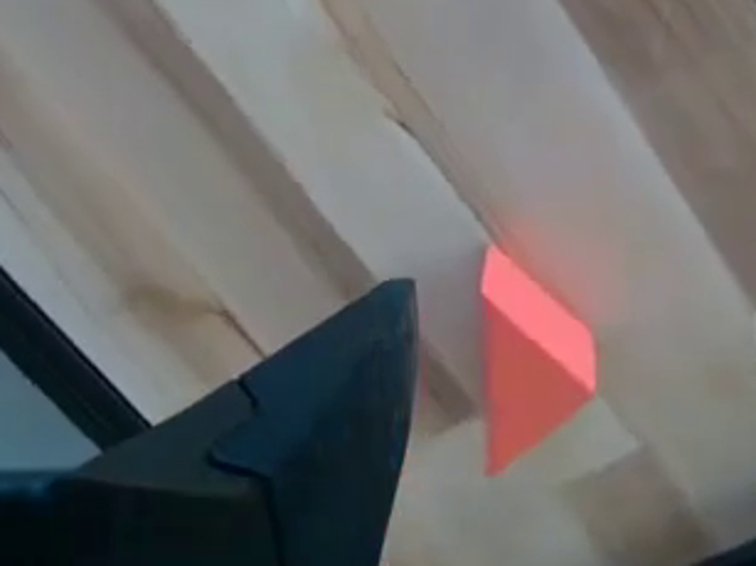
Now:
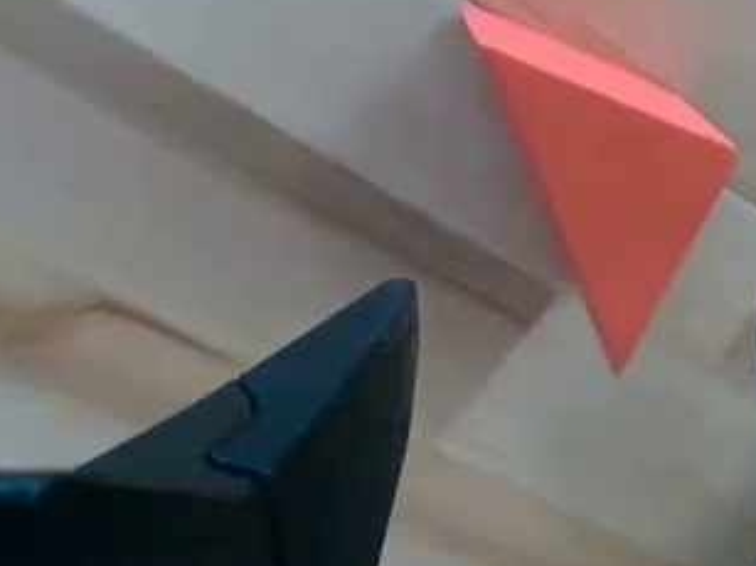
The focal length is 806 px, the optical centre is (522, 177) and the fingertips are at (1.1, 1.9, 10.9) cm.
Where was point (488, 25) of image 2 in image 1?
[495, 263]
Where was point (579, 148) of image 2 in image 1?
[511, 358]
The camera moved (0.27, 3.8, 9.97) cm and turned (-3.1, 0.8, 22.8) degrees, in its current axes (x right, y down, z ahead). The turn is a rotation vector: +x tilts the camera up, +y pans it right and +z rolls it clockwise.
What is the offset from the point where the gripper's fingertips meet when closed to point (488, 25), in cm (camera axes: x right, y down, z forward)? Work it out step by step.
In image 1: (495, 263)
Lens distortion: small
Corrected for the turn = (495, 263) rotated by (3.1, -0.8, -22.8) degrees = (511, 226)
Parallax in y = 226 − 25 = 201 px
Pixels from centre = 226 − 177 = 49 px
Depth = (focal length × move down − pixels from centre × move ahead) / parallax = (806 × 3.8 − 49 × 9.97) / 201 = (3062.8 − 488.53) / 201 = 2574.27 / 201 = 12.8 cm
Right of the camera = (x − centre x) × depth / focal length = (488 − 522) × 12.8 / 806 = -0.5 cm
Down from the camera = (y − centre y) × depth / focal length = (25 − 177) × 12.8 / 806 = -2.4 cm
From the fingertips = (right, down, depth) − fingertips = (-0.5, -2.4, 12.8) − (1.1, 1.9, 10.9) = (-1.6, -4.3, 1.9) cm
Between the fingers? no
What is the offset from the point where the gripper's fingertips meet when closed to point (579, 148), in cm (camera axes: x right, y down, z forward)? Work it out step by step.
In image 1: (511, 358)
Lens distortion: small
Corrected for the turn = (511, 358) rotated by (3.1, -0.8, -22.8) degrees = (562, 306)
Parallax in y = 306 − 148 = 158 px
Pixels from centre = 306 − 177 = 129 px
Depth = (focal length × move down − pixels from centre × move ahead) / parallax = (806 × 3.8 − 129 × 9.97) / 158 = (3062.8 − 1286.13) / 158 = 1776.67 / 158 = 11.2 cm
Right of the camera = (x − centre x) × depth / focal length = (579 − 522) × 11.2 / 806 = 0.8 cm
Down from the camera = (y − centre y) × depth / focal length = (148 − 177) × 11.2 / 806 = -0.4 cm
From the fingertips = (right, down, depth) − fingertips = (0.8, -0.4, 11.2) − (1.1, 1.9, 10.9) = (-0.3, -2.3, 0.3) cm
Between the fingers? no
